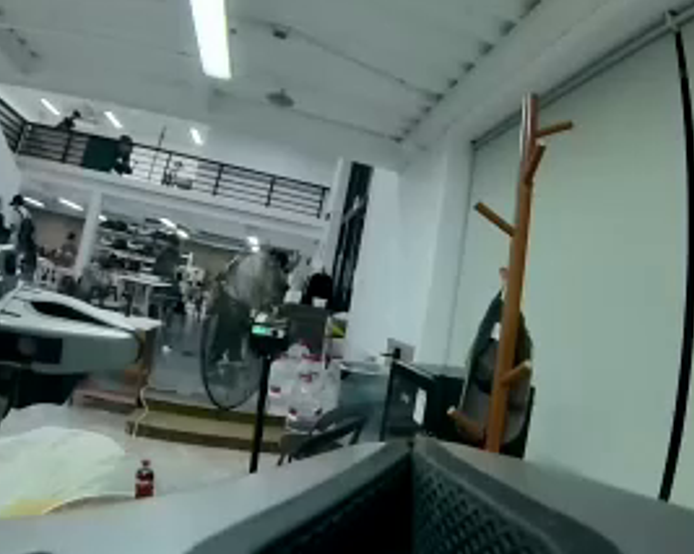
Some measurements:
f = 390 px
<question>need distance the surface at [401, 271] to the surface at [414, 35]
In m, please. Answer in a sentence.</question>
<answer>The distance from the surface at [401, 271] to the surface at [414, 35] is 1.87 meters.</answer>
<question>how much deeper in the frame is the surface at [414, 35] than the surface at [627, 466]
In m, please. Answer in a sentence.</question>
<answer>The distance from the camera to the surface at [414, 35] exceeds that to the surface at [627, 466] by 1.05 meters.</answer>
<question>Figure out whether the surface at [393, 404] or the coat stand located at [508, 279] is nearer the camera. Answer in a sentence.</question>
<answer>Of the coat stand located at [508, 279] and the surface at [393, 404], nearest the camera position is the coat stand located at [508, 279].</answer>
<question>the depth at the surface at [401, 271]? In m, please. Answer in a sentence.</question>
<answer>The surface at [401, 271] lies at roughly 3.33 meters from the camera.</answer>
